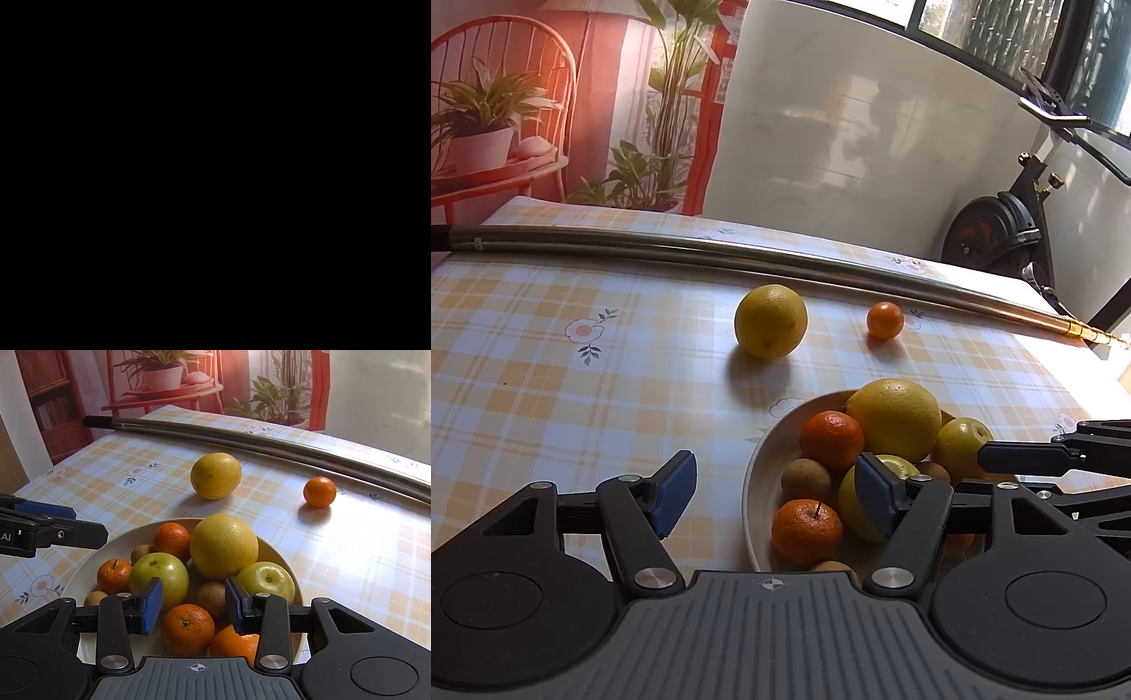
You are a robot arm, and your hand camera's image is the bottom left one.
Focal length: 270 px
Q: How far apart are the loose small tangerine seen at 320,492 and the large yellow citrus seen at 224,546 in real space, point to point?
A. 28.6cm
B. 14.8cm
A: B
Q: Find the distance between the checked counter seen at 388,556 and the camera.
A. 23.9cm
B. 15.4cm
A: A
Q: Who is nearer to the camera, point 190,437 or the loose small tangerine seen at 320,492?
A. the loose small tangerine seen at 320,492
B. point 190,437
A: A
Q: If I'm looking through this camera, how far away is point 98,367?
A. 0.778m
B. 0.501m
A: A
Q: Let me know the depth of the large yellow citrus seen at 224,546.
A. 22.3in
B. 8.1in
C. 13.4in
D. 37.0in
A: B
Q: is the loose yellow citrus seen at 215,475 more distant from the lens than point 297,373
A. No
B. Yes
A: A
